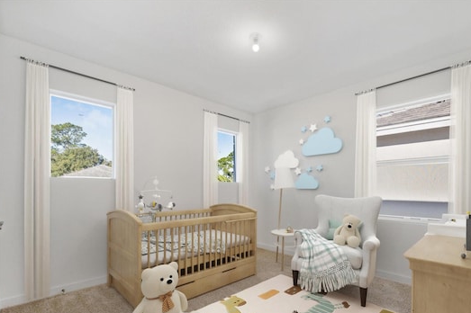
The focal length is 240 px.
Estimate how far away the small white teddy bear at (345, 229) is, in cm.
254.1
